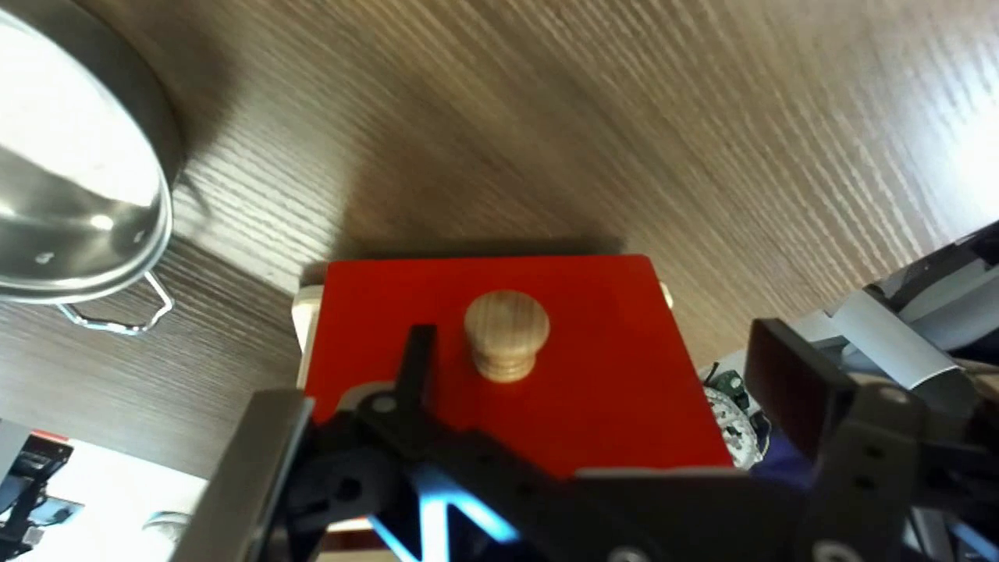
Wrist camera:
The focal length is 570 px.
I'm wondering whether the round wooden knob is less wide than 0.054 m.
Yes.
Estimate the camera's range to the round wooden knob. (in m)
About 0.160 m.
